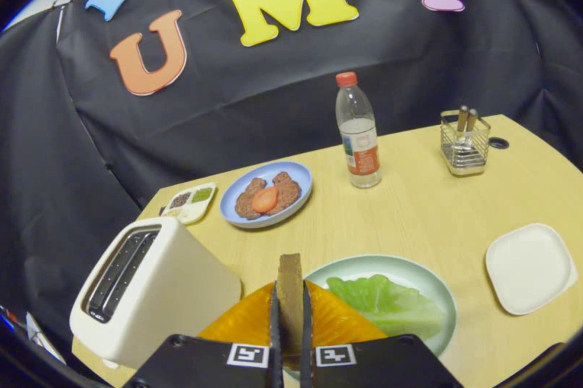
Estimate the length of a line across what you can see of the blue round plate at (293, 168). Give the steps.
Actual span ≈ 21.3 cm
Edges: (223, 217), (311, 173)
Apparent span = sqrt((311 - 223)^2 + (217 - 173)^2) = 98 px
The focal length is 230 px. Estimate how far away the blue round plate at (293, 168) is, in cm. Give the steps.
Distance = focal length * actual span / apparent span = 230 * 21.3 / 98 = 50.0 cm
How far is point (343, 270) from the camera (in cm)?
27.4
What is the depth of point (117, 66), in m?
0.566
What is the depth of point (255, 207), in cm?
45.1
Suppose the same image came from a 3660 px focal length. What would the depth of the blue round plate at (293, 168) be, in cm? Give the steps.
Distance = focal length * actual span / apparent span = 3660 * 21.3 / 98 = 795.5 cm
